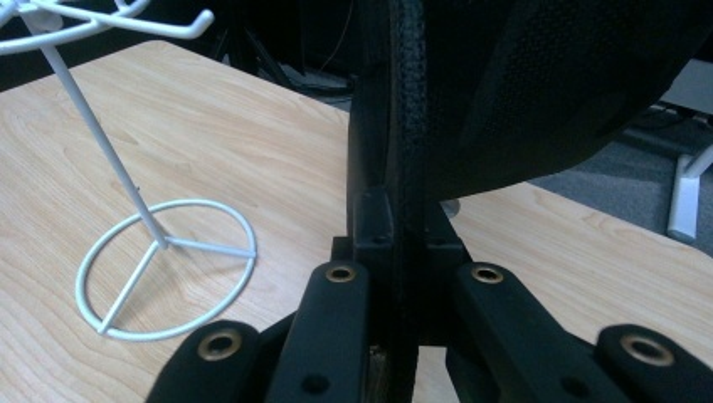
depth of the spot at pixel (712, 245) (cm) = 109
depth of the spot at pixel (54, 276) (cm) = 29
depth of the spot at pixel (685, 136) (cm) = 146
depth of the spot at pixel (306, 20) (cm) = 146
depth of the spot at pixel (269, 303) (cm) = 28
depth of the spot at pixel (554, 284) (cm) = 30
